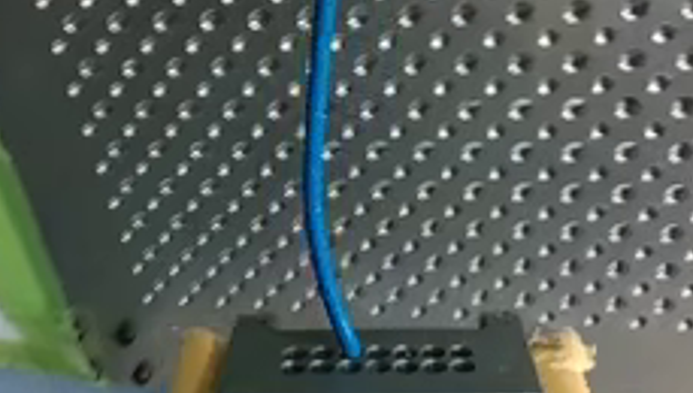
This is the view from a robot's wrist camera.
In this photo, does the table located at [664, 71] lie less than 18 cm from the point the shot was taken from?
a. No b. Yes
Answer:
a
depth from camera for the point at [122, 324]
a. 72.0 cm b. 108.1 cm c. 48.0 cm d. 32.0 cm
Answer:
c
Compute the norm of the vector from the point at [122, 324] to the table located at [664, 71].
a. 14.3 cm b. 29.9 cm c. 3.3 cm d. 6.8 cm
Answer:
b
